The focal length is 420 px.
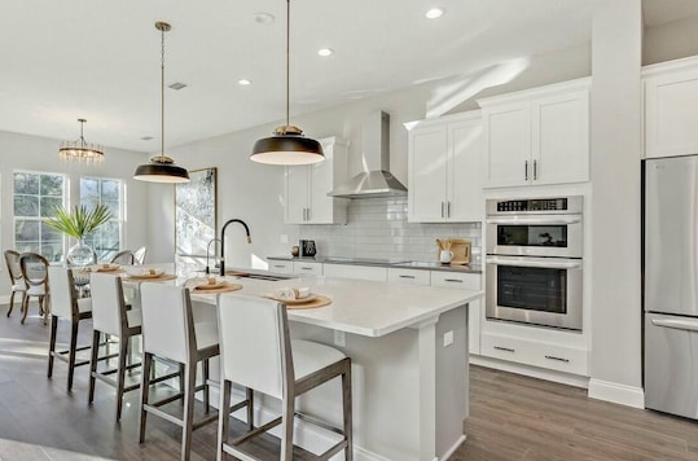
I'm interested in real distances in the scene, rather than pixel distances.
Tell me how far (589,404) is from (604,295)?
78cm

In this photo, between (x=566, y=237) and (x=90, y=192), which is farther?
(x=90, y=192)

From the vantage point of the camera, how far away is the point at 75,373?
342 cm

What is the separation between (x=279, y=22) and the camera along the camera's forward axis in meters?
3.25

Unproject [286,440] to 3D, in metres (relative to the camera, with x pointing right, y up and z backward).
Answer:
(-0.26, -0.88, -1.71)

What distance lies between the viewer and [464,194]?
13.3 feet

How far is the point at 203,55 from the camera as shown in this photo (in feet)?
12.4

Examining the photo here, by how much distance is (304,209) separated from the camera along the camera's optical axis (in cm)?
531

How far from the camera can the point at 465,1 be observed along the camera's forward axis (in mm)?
3027

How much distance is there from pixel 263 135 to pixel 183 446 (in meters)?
4.83

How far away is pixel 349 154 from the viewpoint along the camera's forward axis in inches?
207

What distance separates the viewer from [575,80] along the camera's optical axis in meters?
3.34

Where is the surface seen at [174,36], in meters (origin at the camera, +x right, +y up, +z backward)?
(-1.45, 1.61, -3.41)

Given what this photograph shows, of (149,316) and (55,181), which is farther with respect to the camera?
(55,181)

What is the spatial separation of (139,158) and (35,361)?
525 cm

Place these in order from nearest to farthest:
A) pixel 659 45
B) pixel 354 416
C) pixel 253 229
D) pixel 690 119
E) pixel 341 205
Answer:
pixel 354 416
pixel 690 119
pixel 659 45
pixel 341 205
pixel 253 229

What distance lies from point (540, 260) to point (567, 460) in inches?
61.9

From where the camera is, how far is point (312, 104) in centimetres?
529

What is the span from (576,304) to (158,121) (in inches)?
225

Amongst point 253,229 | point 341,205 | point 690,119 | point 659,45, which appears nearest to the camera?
point 690,119

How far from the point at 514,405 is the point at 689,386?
42.0 inches

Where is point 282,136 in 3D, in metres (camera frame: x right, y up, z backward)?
(-0.39, 0.54, -2.41)

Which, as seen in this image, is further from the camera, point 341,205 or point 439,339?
point 341,205
